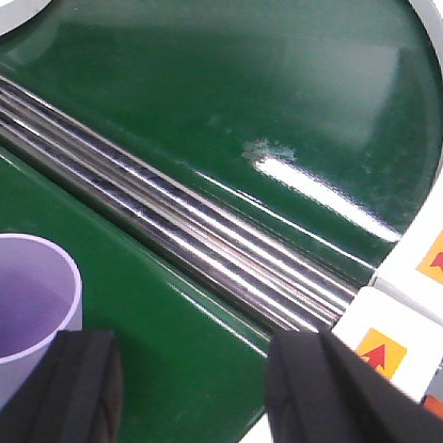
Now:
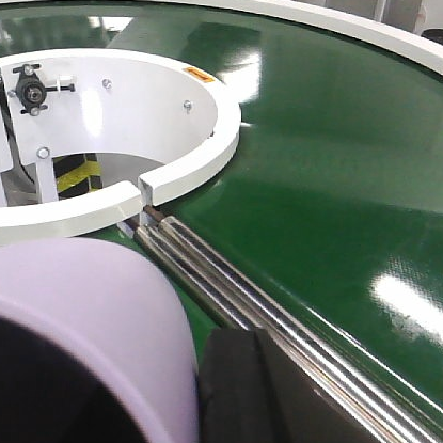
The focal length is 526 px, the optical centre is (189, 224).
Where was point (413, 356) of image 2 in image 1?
[265, 177]
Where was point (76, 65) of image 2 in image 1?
out of view
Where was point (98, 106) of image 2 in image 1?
out of view
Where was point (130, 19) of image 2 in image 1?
out of view
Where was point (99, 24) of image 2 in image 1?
out of view
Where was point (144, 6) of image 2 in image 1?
out of view
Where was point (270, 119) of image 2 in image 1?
out of view
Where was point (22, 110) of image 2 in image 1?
out of view
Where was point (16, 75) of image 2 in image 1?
out of view
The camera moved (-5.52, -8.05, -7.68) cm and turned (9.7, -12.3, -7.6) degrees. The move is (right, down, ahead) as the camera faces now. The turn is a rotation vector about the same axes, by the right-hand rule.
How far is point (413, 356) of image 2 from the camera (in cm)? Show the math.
Same point in image 1: (265, 177)
Lens distortion: small
With the camera's turn undone = (265, 177) rotated by (-9.7, 12.3, 7.6) degrees = (386, 285)
Shift in y = 285 - 356 = -71 px
Pixels from centre = 285 - 224 = 61 px
Depth = (focal length × move down - pixels from centre × move ahead) / shift = (526 × (-8.05) - 61 × (-7.68)) / (-71) = (-4234.3 - (-468.48)) / (-71) = -3765.82 / (-71) = 53.0 cm
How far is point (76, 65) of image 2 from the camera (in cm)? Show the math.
Same point in image 1: out of view, so can't triangulate
Depth ≈ 110.0 cm
